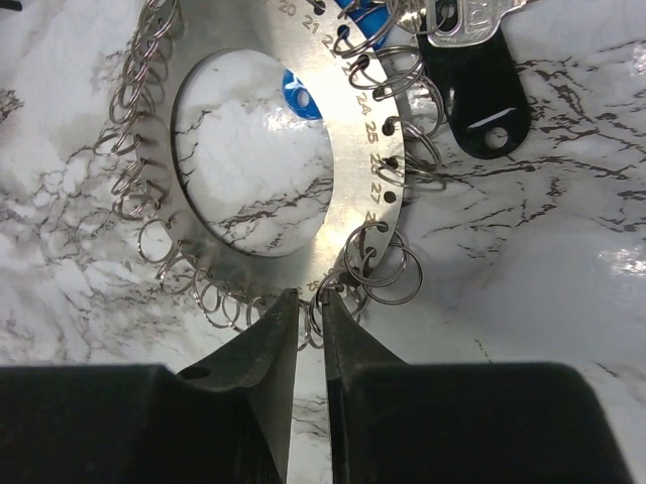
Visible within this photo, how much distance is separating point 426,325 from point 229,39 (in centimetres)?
13.4

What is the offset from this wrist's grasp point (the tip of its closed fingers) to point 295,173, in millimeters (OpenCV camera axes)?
(-6, -48, 11)

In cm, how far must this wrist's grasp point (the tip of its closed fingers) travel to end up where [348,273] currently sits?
1.8

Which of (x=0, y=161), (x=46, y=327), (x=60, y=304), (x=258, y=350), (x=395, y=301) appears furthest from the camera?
(x=46, y=327)

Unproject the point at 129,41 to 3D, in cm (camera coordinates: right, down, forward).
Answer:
(-9.0, -9.3, 18.0)

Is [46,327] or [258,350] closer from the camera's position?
[258,350]

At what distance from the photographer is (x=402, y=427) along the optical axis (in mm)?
31

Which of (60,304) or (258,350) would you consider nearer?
(258,350)

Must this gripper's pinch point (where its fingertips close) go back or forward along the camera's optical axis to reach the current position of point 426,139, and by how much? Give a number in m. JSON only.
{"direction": "back", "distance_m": 0.018}

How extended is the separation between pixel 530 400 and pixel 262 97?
14.8cm

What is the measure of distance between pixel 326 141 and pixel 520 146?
0.066 meters

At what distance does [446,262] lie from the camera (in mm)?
141

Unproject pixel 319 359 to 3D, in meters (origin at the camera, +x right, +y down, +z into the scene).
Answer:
(-0.003, 0.054, 0.186)

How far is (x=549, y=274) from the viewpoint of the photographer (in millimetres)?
126

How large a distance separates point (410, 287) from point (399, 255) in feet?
0.044

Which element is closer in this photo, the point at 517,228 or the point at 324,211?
the point at 517,228

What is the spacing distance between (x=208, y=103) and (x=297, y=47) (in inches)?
2.04

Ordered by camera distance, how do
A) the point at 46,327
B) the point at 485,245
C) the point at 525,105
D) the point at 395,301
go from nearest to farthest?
the point at 525,105 < the point at 485,245 < the point at 395,301 < the point at 46,327

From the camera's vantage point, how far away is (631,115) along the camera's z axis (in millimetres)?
104

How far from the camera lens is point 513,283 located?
0.434ft

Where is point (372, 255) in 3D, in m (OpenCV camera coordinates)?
(0.018, 0.004, 0.150)

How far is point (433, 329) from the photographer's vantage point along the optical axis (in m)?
0.152

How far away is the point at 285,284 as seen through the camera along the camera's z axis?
178mm

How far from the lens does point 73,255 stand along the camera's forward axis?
26.6 centimetres

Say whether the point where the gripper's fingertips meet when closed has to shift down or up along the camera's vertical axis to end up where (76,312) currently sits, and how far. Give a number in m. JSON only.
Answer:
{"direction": "down", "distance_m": 0.031}

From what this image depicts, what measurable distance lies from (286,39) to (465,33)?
61 millimetres

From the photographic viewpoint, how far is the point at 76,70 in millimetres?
204
